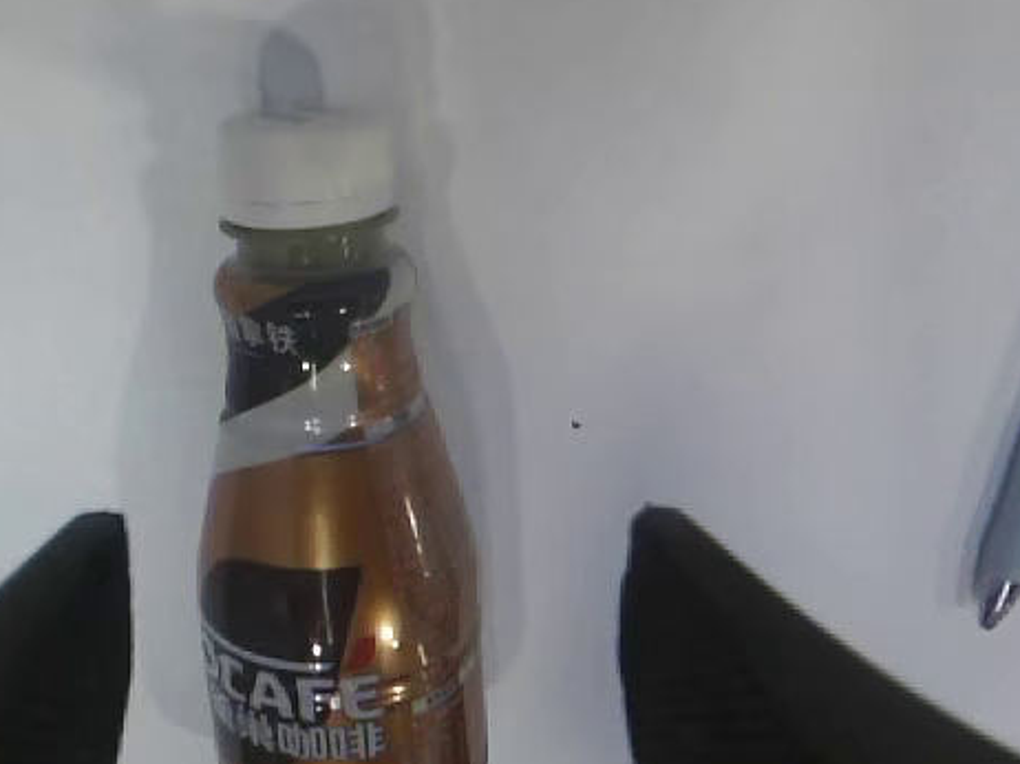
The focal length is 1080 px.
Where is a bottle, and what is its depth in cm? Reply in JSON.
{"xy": [341, 608], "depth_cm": 19.9}
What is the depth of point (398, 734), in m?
0.207
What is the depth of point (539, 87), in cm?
22.7
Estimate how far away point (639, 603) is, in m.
0.114
